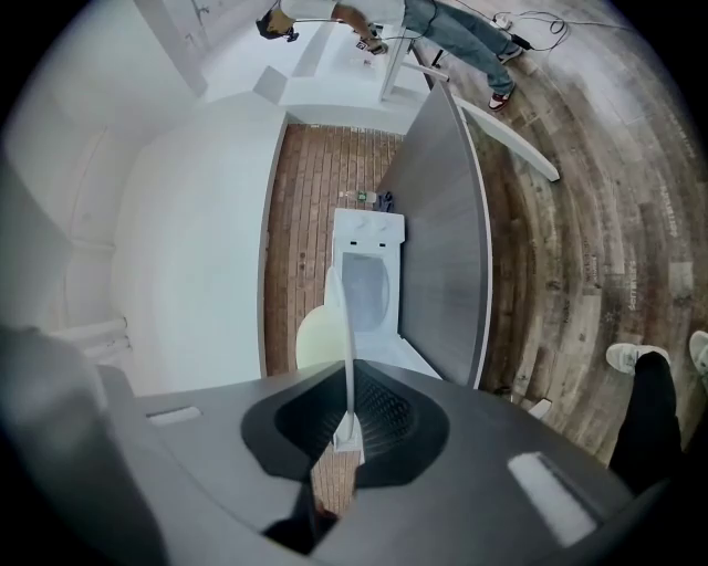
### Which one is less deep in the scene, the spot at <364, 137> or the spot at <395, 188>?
the spot at <395, 188>

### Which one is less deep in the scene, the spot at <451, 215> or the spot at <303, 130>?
the spot at <451, 215>

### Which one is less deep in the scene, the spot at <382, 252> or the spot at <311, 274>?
the spot at <382, 252>

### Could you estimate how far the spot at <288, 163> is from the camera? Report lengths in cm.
100.6 centimetres

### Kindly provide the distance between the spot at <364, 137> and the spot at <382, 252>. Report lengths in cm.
112.7 centimetres

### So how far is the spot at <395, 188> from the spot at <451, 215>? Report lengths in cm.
42.8 centimetres

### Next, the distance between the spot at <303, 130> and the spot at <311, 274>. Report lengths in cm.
113.6 centimetres

